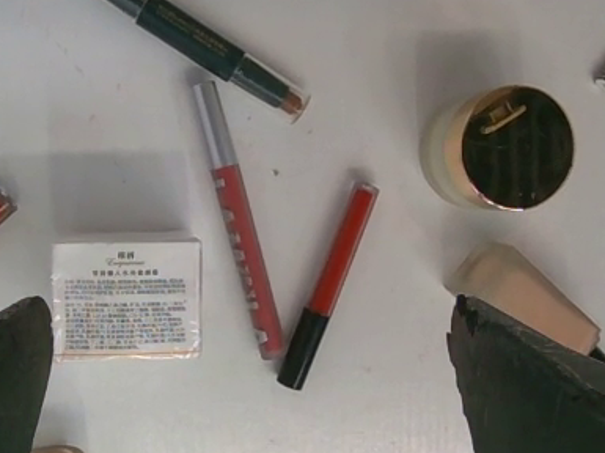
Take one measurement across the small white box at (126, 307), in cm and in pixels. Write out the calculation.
Actual size ≈ 4.5 cm
Edge pixels: (126, 240), (127, 355)
Size in pixels = sqrt((127 - 126)^2 + (355 - 240)^2) = 115 px
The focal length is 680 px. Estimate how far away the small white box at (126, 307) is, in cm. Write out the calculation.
Depth = focal length * actual size / size in pixels = 680 * 4.5 / 115 = 26.6 cm
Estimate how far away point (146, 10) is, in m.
0.30
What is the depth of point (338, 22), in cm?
32.5
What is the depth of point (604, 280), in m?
0.36
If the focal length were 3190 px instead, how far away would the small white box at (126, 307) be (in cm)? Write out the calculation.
Depth = focal length * actual size / size in pixels = 3190 * 4.5 / 115 = 124.8 cm
